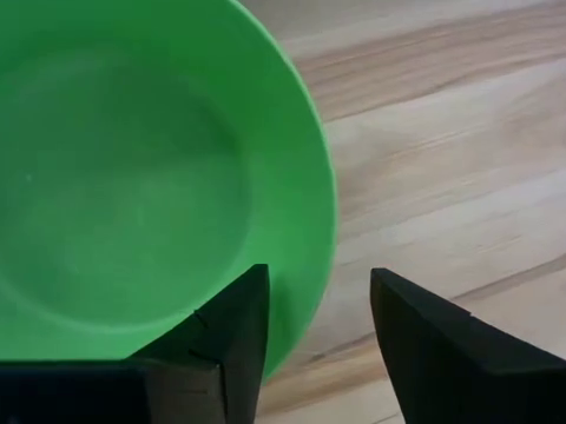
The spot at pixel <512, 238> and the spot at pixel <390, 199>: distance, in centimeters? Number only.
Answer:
5.9
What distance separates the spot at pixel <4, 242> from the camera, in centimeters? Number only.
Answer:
12.6
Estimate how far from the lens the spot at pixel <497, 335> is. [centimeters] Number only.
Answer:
6.6
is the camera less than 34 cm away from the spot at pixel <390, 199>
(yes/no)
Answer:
Yes.
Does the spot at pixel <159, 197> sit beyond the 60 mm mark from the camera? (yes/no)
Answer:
Yes.
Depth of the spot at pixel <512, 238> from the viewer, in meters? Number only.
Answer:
0.160
